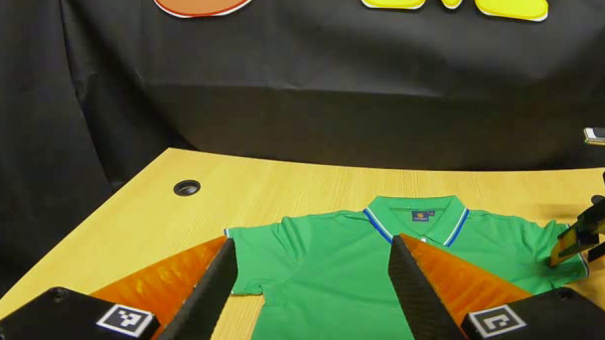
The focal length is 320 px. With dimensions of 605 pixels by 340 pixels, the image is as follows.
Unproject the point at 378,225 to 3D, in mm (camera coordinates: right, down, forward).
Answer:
(112, 96, 461)

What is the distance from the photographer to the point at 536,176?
0.535 metres

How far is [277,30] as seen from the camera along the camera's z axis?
0.490 m

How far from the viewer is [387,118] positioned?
54.2 centimetres

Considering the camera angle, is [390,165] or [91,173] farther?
[91,173]

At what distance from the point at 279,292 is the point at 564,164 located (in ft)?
2.143

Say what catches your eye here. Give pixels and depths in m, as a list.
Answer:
- wooden table (165, 220): 0.480 m
- green polo shirt (333, 319): 0.319 m

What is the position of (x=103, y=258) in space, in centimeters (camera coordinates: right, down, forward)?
(-28.9, 16.2, 38.6)

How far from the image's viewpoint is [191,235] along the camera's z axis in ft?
1.483

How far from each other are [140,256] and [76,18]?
59.4 cm

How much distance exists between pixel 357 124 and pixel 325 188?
0.467ft

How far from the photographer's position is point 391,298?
1.108 ft

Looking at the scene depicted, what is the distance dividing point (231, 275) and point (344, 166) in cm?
51.1

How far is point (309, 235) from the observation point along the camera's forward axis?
454mm

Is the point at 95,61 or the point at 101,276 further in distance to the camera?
the point at 95,61

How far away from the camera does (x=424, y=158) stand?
1.927ft

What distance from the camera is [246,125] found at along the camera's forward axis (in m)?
0.617

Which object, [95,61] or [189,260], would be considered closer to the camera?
[189,260]
